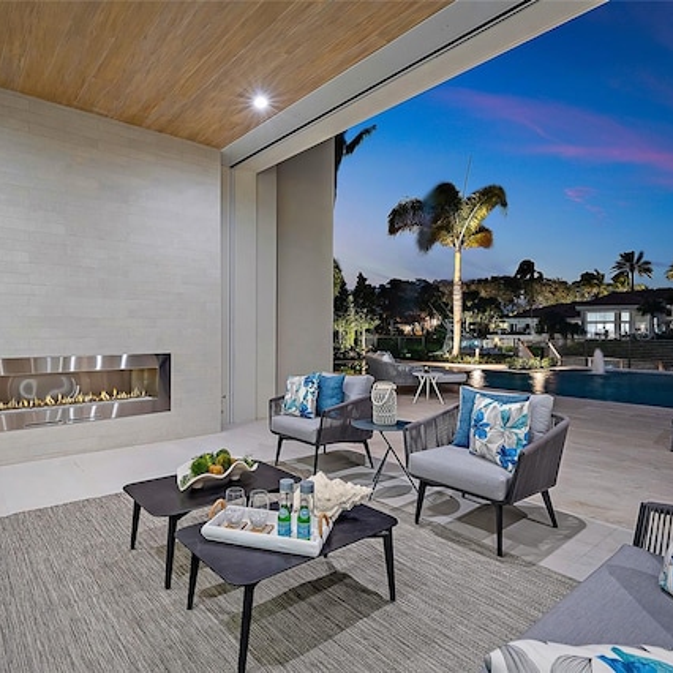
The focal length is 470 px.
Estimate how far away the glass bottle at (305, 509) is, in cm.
187.1
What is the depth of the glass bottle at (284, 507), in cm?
192.6
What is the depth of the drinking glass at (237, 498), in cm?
210.5
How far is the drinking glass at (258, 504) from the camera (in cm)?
213.0
